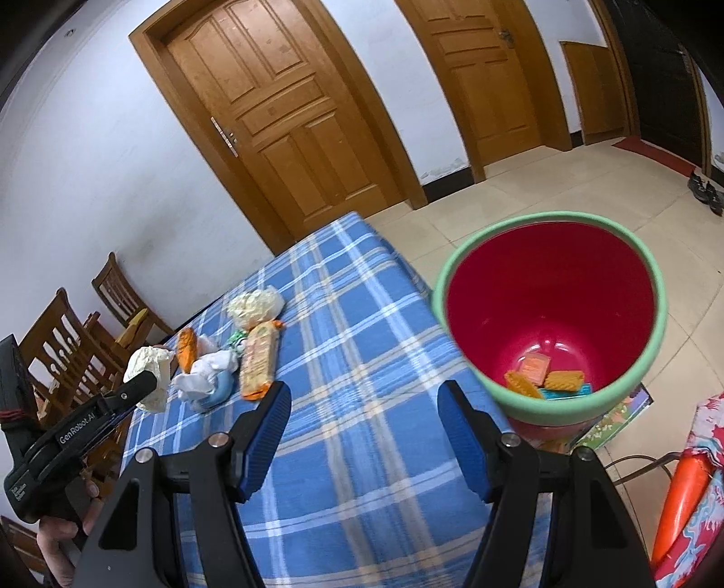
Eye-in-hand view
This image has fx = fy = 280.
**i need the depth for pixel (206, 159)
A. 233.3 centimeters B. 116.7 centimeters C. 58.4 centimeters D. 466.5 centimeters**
B

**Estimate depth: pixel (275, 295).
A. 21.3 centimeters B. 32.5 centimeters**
B

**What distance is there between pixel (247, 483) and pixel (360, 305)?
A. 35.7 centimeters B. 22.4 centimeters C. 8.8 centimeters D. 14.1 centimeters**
B

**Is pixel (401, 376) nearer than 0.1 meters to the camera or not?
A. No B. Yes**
A

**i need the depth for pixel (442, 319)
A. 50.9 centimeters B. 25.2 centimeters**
B

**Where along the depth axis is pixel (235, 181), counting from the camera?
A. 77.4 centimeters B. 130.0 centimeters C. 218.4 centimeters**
B

